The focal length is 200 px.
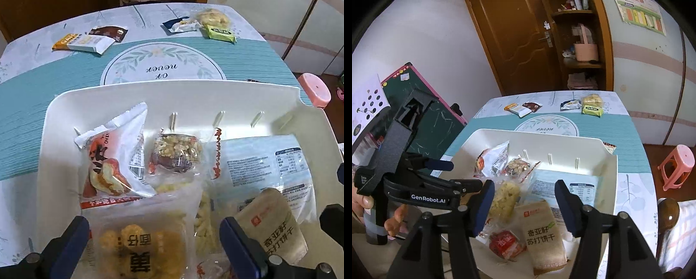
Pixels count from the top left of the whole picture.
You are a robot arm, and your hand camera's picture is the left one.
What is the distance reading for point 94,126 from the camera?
20.9 cm

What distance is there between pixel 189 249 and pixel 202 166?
9.7cm

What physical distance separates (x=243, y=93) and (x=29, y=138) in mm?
292

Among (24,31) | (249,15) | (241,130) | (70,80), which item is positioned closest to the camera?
(241,130)

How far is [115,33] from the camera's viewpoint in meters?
0.332

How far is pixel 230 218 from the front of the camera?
10.3 cm

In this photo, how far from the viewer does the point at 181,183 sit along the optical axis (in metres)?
0.197

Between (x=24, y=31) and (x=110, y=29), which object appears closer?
(x=110, y=29)

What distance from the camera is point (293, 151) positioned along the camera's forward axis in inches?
8.25

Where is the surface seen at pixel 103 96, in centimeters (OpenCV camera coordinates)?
(-6.7, -4.5, 18.2)

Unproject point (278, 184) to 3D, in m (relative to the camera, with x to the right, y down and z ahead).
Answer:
(0.126, 0.047, 0.199)

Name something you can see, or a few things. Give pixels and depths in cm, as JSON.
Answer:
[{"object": "brown pack", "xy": [109, 33], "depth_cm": 32.9}, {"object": "white bin", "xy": [49, 130], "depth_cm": 14.9}, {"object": "green pack", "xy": [220, 32], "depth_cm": 35.3}, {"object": "orange-white pack", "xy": [80, 43], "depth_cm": 30.5}]

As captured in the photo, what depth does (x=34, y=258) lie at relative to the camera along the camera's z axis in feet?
0.183

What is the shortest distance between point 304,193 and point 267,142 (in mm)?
78

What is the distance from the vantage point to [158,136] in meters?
0.227

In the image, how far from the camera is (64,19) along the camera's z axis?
1104 mm

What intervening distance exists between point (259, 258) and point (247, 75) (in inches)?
12.71

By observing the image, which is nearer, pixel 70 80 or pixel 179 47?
pixel 70 80
